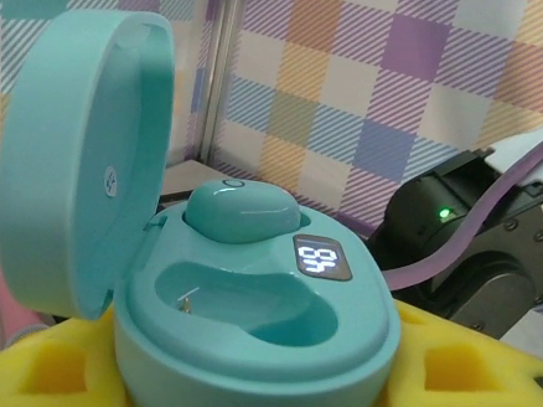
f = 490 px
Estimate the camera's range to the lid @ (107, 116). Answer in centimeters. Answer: It's about 7.9 cm away.
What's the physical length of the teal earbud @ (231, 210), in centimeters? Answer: Roughly 2.0 cm.
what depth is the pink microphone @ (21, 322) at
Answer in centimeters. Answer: Around 42.9 cm.
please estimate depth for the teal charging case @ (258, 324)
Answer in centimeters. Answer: 6.6 cm.
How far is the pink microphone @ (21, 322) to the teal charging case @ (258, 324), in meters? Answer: Around 0.438 m.
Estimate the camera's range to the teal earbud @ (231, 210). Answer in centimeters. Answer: It's about 8.2 cm away.
